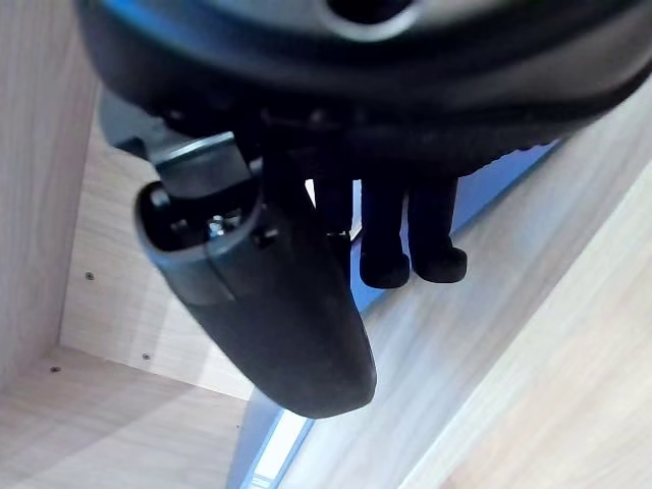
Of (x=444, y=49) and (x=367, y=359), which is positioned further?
(x=367, y=359)

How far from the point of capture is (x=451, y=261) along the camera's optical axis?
0.127m

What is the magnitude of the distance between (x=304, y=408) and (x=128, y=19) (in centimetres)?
8.7

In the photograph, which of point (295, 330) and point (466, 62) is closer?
point (466, 62)

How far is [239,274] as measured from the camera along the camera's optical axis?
0.176 ft

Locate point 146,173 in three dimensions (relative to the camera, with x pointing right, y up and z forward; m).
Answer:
(-0.227, 0.090, 0.373)

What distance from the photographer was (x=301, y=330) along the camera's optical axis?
65 mm

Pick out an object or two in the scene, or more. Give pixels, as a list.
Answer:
- blue folder [498, 188]

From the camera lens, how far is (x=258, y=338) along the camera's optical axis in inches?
2.53

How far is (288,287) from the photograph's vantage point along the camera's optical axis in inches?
2.30

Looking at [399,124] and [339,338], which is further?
[339,338]

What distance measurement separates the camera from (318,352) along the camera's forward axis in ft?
0.231

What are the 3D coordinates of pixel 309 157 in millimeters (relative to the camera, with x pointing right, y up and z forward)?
(-5, 18, 61)

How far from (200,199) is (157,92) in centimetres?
1.7

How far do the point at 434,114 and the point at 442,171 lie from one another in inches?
1.21

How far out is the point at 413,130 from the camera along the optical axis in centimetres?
5.3

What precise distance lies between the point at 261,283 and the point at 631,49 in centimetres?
6.6

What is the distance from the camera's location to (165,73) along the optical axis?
0.141 feet
